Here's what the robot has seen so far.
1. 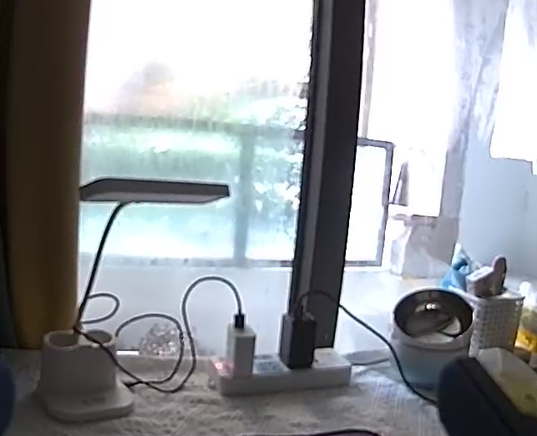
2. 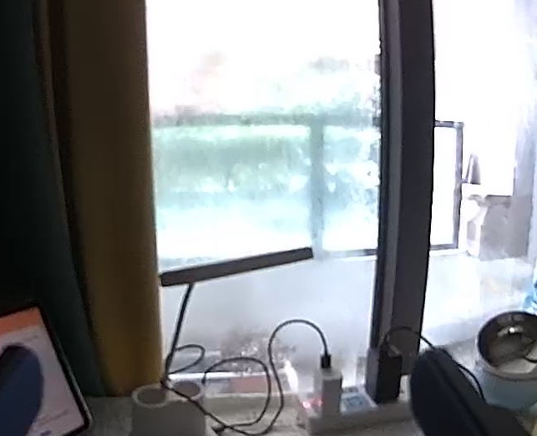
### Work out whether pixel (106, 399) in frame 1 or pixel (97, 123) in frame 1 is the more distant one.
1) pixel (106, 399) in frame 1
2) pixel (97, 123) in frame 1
2) pixel (97, 123) in frame 1

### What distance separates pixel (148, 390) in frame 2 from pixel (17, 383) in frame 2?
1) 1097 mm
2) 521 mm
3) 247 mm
2) 521 mm

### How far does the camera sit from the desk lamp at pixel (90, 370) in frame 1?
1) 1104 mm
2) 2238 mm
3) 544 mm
3) 544 mm

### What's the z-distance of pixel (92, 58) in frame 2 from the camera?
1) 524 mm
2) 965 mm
1) 524 mm

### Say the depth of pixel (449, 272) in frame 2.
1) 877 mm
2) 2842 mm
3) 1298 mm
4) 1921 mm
1) 877 mm

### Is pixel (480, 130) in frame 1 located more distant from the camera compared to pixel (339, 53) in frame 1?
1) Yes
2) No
1) Yes

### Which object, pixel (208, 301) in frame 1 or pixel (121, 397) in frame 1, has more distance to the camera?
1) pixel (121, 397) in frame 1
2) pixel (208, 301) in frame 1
2) pixel (208, 301) in frame 1

